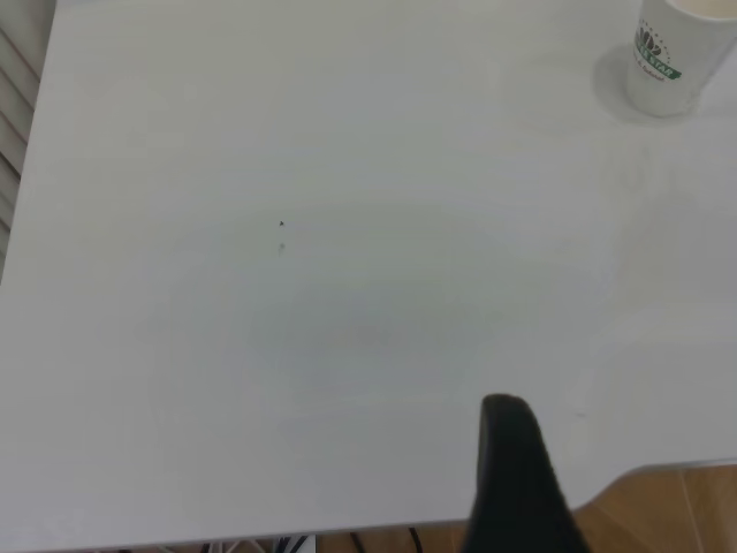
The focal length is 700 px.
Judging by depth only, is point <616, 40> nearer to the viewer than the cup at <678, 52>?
no
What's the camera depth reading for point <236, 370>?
19.7 inches
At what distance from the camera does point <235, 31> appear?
25.3 inches
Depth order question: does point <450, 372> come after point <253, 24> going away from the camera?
no
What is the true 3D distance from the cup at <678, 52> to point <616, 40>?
4.6 inches
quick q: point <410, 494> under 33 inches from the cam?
yes
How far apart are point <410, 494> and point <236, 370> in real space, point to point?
5.9 inches
